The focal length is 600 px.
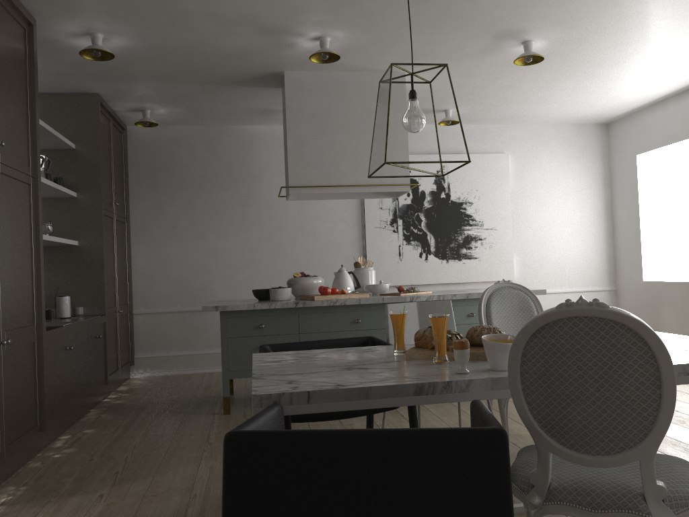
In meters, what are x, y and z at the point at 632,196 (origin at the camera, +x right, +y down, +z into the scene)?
(2.92, -0.62, 6.04)

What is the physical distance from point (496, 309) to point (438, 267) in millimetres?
2946

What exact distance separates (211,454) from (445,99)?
3586mm

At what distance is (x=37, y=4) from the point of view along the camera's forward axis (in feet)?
10.3

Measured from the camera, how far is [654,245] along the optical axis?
5.96m

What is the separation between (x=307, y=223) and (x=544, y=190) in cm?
252

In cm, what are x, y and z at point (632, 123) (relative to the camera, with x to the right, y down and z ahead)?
(290, -136, 600)

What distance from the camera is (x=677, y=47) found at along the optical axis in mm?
4169

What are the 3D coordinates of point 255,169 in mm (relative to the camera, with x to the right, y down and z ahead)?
(-873, -873, 5844)

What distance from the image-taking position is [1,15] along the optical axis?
2916 millimetres

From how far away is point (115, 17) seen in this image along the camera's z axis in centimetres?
333

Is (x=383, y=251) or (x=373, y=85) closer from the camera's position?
(x=373, y=85)

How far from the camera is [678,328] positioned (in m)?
5.46

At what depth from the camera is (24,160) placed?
314cm

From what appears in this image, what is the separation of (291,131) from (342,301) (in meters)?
1.31

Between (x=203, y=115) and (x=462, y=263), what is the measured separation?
291cm

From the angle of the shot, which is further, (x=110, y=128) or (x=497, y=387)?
(x=110, y=128)

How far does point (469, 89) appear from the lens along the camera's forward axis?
497 cm

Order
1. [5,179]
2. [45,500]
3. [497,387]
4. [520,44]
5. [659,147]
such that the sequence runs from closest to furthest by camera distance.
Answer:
[497,387] → [45,500] → [5,179] → [520,44] → [659,147]

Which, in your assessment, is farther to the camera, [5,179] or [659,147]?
[659,147]

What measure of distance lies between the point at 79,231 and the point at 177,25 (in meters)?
1.93

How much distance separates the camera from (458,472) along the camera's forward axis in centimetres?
114

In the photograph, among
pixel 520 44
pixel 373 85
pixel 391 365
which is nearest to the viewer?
pixel 391 365
